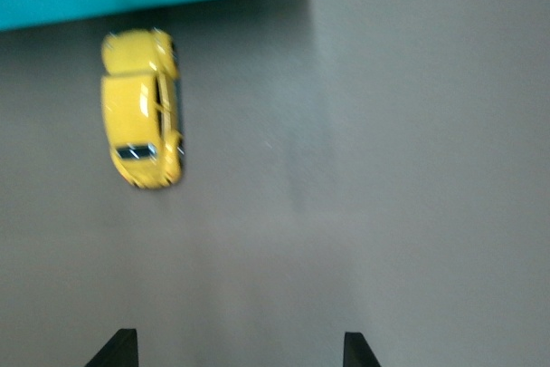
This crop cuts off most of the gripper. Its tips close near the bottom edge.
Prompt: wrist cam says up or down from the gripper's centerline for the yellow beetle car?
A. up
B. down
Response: A. up

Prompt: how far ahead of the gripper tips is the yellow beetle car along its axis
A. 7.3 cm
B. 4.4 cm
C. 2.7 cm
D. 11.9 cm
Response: A. 7.3 cm

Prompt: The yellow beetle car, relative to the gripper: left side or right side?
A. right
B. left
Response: B. left

